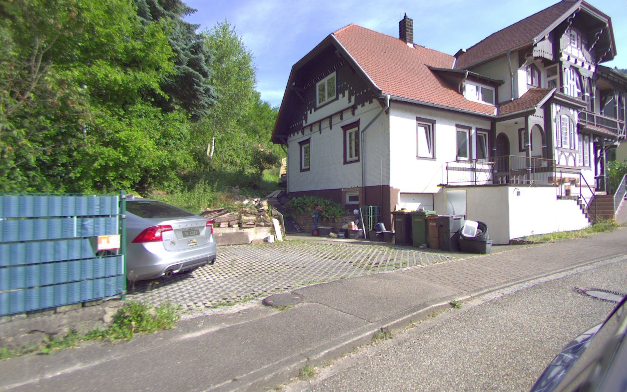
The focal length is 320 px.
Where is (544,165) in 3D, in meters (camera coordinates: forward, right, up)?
(13.98, 10.16, 1.09)

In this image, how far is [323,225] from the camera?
496 inches

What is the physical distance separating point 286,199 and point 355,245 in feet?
22.9

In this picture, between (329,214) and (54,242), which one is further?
(329,214)

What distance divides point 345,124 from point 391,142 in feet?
9.84

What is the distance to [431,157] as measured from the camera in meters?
12.5

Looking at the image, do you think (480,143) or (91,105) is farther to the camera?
(480,143)

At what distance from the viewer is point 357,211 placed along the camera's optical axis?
12.9 m

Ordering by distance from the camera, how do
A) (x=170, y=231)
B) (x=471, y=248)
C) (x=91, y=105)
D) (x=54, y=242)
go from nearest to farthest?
(x=54, y=242)
(x=170, y=231)
(x=471, y=248)
(x=91, y=105)

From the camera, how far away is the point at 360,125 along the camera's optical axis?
42.5 ft

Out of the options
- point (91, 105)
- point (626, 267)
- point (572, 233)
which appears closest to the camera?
point (626, 267)

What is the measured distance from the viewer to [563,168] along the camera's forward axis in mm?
13910

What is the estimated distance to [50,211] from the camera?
2.99 metres

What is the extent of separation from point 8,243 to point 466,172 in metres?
14.2

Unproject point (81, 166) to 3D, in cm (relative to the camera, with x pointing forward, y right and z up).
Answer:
(960, -676, 73)

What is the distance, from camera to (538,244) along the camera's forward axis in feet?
30.9

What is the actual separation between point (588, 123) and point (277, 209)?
1460 centimetres

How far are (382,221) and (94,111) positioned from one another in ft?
32.4

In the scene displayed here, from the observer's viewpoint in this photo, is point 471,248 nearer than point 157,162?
Yes

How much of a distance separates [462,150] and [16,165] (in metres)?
15.4

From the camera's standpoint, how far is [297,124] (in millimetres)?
17921

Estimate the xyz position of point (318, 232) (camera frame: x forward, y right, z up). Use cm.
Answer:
(1238, 35, -147)

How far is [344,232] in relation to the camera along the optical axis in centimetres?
1170
